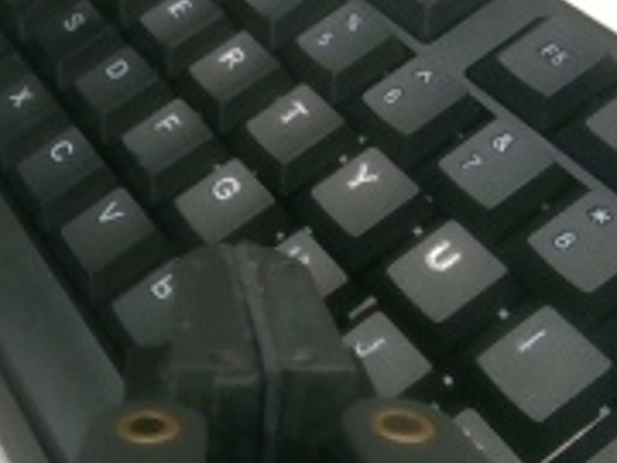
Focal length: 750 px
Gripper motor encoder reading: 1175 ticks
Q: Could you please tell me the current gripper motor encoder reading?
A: 1175 ticks
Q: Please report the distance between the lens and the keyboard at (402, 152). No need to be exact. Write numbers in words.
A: thirteen centimetres
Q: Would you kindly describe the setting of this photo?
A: It is a close-up view over a dark keyboard, with little of the surroundings visible.
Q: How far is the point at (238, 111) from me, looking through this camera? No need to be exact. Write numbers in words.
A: fourteen centimetres
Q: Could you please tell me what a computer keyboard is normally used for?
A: Typing text and commands
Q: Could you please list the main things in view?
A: A black keyboard and gripper jaws
